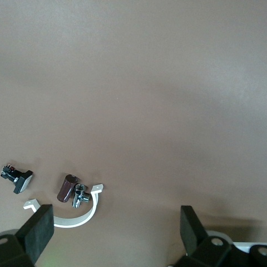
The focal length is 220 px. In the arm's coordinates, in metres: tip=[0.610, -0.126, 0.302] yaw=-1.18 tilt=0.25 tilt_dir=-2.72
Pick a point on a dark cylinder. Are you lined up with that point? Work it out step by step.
Dark cylinder: at (66, 187)
Spot straight below the gripper: (123, 116)
Error right in the picture: about -0.134 m
Error up in the picture: about -0.157 m
Picture right, in the arm's axes = (cos(yaw), sin(yaw)) = (cos(-1.18), sin(-1.18)) = (0.381, -0.925)
Picture up, in the arm's axes = (-sin(yaw), cos(yaw)) = (0.925, 0.381)
Move = error right * picture right + error up * picture up = -0.134 * (0.381, -0.925) + (-0.157) * (0.925, 0.381) = (-0.196, 0.064) m
Target = tip + move = (0.610, -0.126) + (-0.196, 0.064) = (0.414, -0.062) m
Length of the move = sqrt((-0.196)^2 + 0.064^2) = 0.206 m
Lined up (within 0.02 m)? 0.206 >= 0.02, so no
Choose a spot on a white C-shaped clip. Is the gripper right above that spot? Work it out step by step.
White C-shaped clip: at (76, 220)
Spot straight below the gripper: (123, 116)
Error right in the picture: about -0.129 m
Error up in the picture: about -0.266 m
Picture right, in the arm's axes = (cos(yaw), sin(yaw)) = (cos(-1.18), sin(-1.18)) = (0.381, -0.925)
Picture up, in the arm's axes = (-sin(yaw), cos(yaw)) = (0.925, 0.381)
Move = error right * picture right + error up * picture up = -0.129 * (0.381, -0.925) + (-0.266) * (0.925, 0.381) = (-0.295, 0.018) m
Target = tip + move = (0.610, -0.126) + (-0.295, 0.018) = (0.315, -0.108) m
Length of the move = sqrt((-0.295)^2 + 0.018^2) = 0.296 m
Lined up (within 0.02 m)? 0.296 >= 0.02, so no
